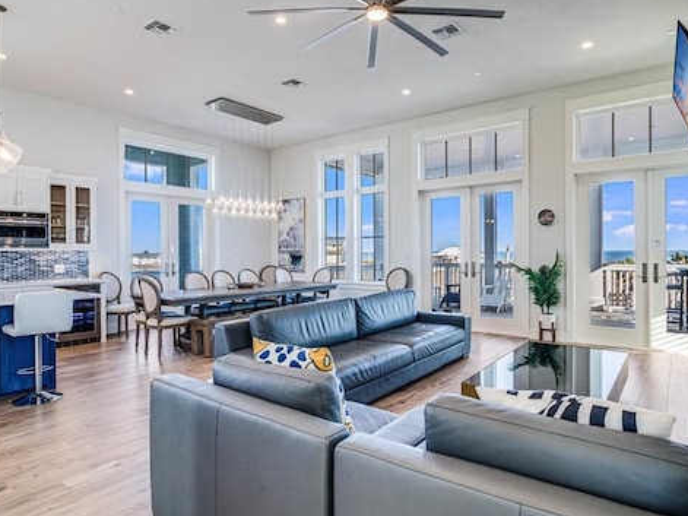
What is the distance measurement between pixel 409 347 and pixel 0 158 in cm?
419

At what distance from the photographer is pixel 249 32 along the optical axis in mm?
4626

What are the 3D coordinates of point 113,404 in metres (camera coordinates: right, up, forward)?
(-1.92, -1.22, 3.81)

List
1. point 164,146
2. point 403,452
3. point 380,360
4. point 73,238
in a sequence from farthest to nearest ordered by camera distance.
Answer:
point 164,146
point 73,238
point 380,360
point 403,452

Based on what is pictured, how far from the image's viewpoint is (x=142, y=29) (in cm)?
457

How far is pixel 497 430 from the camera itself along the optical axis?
1.23 m

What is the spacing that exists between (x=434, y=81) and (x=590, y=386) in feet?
14.2

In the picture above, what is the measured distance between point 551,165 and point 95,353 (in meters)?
6.51

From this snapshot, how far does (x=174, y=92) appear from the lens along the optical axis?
250 inches

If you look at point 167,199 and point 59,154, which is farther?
point 167,199

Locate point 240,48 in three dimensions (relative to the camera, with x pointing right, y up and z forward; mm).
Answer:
(-1118, 2258, 4994)

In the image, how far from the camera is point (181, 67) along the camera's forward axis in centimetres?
551

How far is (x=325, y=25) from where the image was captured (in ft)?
14.8

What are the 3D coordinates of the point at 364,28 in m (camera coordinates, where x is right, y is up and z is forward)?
(0.21, 2.26, 4.53)

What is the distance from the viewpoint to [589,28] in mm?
4529

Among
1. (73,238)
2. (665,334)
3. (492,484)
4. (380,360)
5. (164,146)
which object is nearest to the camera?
(492,484)

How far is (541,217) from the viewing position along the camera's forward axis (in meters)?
6.33

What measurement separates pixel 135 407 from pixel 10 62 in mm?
4360

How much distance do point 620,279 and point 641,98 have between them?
2291 mm

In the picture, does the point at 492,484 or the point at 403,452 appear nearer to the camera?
the point at 492,484

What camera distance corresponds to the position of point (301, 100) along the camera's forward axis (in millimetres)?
6678

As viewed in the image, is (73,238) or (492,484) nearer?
(492,484)

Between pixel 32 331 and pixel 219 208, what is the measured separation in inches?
130
